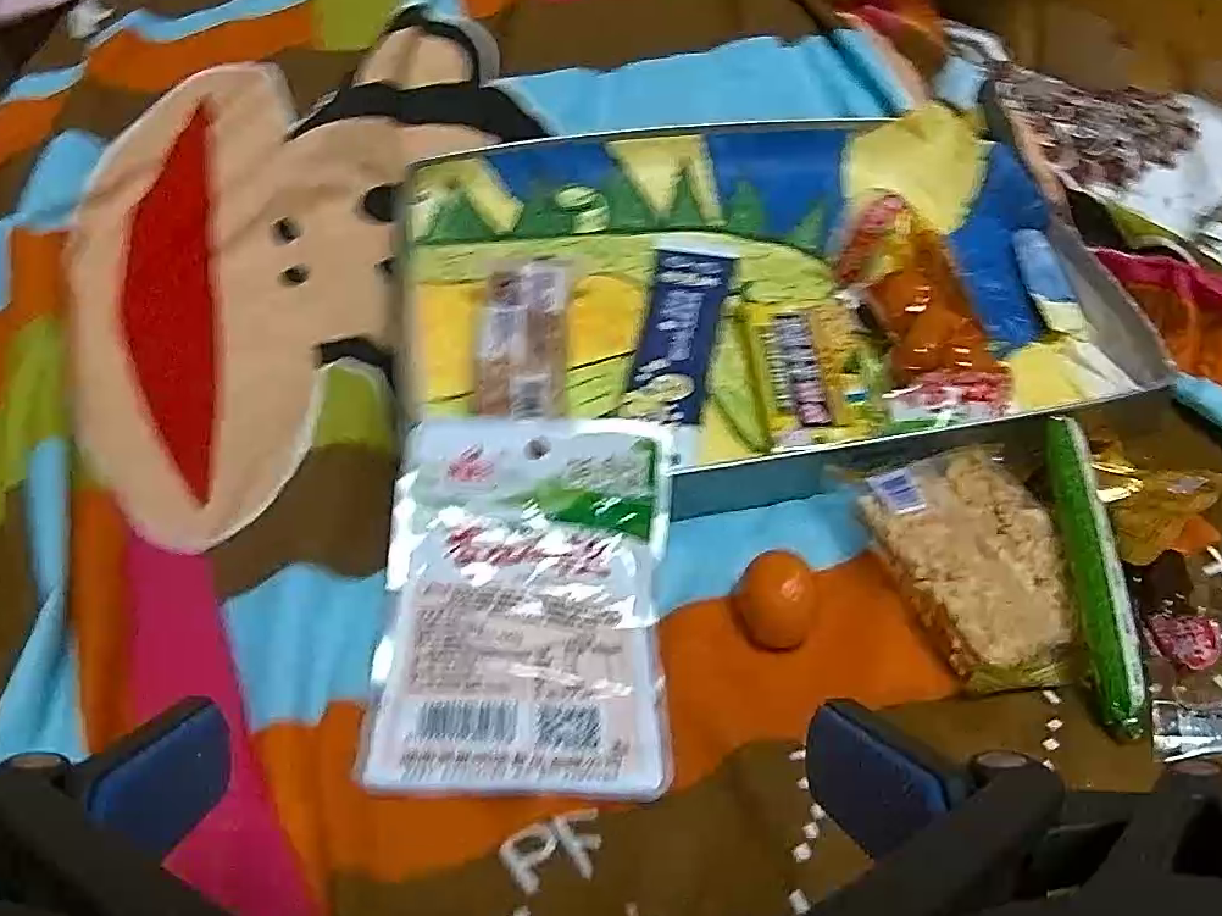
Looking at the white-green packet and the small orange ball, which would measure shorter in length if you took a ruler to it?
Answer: The small orange ball
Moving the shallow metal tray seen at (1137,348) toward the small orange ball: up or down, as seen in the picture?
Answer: Down
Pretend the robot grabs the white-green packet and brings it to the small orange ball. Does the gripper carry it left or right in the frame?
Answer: Right
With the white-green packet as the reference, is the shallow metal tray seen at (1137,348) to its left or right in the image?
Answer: Right
